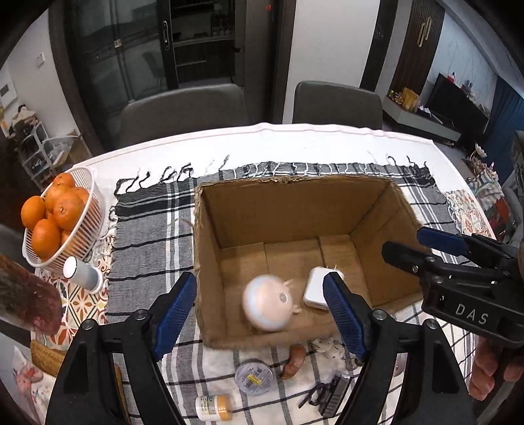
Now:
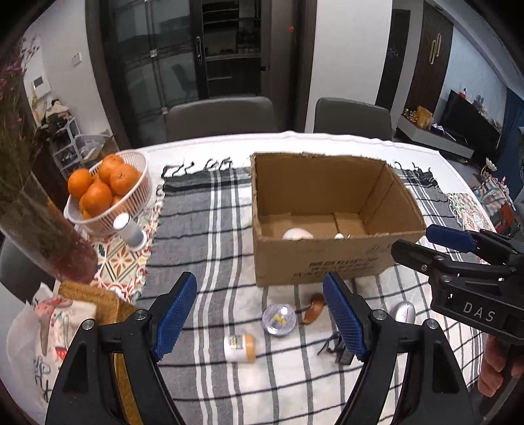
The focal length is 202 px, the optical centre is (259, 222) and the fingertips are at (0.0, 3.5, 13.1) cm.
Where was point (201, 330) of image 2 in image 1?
[172, 386]
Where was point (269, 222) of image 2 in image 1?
[236, 256]
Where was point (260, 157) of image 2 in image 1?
[210, 188]
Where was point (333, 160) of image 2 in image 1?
[319, 182]
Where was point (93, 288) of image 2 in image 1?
[59, 346]
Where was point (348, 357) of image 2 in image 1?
[334, 407]
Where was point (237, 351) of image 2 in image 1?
[209, 415]
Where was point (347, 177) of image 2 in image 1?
[337, 199]
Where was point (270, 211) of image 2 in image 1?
[235, 242]
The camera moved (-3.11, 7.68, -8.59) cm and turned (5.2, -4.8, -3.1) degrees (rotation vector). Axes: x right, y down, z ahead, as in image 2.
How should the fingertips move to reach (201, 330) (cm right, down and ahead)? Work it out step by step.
Same point in image 1: (172, 386)
Lens distortion: too large to triangulate
Depth by eye ≈ 26.9 cm
Right of the camera ≈ -8.9 cm
Down from the camera ≈ 16.6 cm
From the fingertips = (right, down, depth) - fingertips = (-8.9, 16.6, 26.9) - (0.0, 3.5, 13.1) = (-8.9, 13.1, 13.8) cm
Between the fingers? no
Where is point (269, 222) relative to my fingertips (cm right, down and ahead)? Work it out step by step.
Same point in image 1: (236, 256)
Lens distortion: small
Without the rotation = (236, 256) rotated by (-5.2, 4.8, 3.1) degrees = (250, 274)
Shift in y = 274 - 222 = 52 px
Pixels from centre = 274 - 222 = 52 px
Depth = (focal length · move down - pixels from centre · move ahead) / shift = (202 · 7.68 - 52 · (-8.59)) / 52 = (1551.36 - (-446.68)) / 52 = 1998.04 / 52 = 38.4 cm
Right of the camera = (x - centre x) · depth / focal length = (269 - 259) · 38.4 / 202 = 1.9 cm
Down from the camera = (y - centre y) · depth / focal length = (222 - 222) · 38.4 / 202 = 0.0 cm
From the fingertips = (right, down, depth) - fingertips = (1.9, 0.0, 38.4) - (0.0, 3.5, 13.1) = (1.9, -3.5, 25.3) cm
Between the fingers? no
